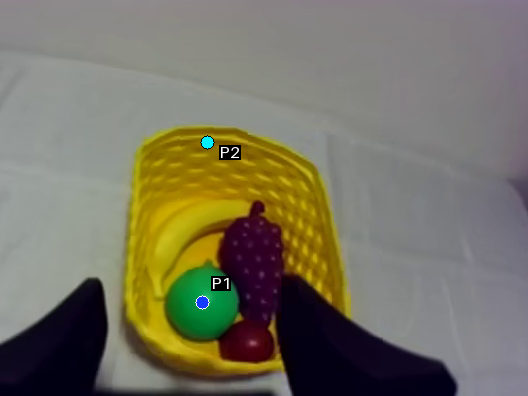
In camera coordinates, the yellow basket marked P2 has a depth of 15.1 in.
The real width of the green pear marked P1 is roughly 2.5 in.
